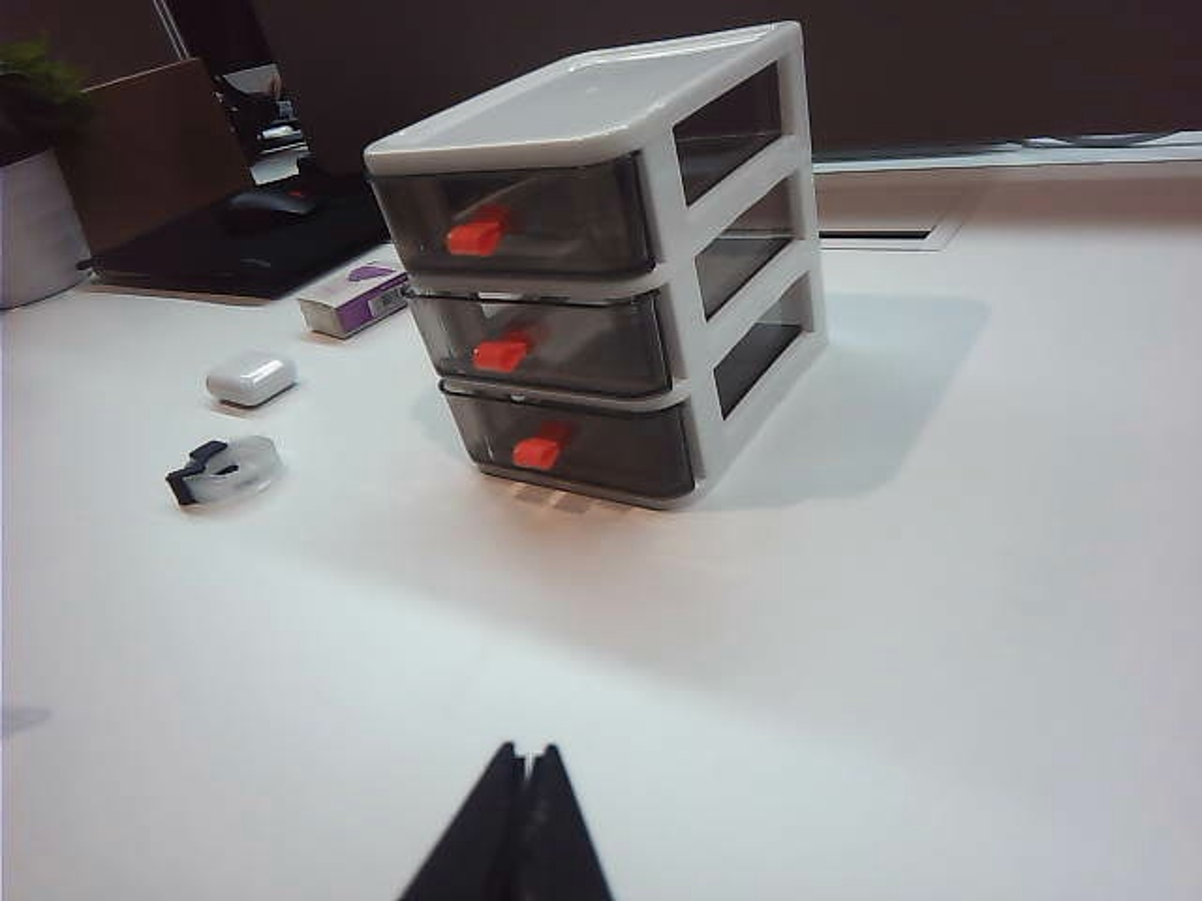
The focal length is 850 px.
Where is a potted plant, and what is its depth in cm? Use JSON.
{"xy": [44, 104], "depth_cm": 88.0}
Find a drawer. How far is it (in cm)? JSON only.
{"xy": [598, 348], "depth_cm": 33.8}
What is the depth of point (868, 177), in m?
0.674
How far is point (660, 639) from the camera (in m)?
0.306
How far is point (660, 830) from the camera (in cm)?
24.4
